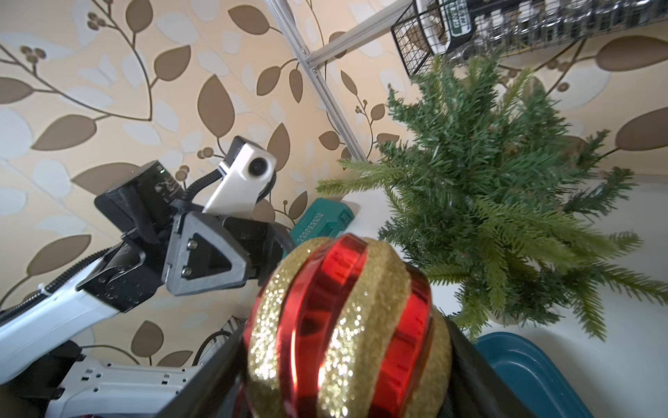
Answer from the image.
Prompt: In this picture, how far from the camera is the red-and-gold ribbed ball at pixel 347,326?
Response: 72 mm.

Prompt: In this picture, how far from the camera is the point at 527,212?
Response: 203 mm.

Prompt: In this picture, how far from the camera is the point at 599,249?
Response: 173 mm.

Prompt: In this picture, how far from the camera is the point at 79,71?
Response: 515 mm.

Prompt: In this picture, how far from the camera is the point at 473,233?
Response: 232 mm.

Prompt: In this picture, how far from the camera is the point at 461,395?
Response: 66 mm.

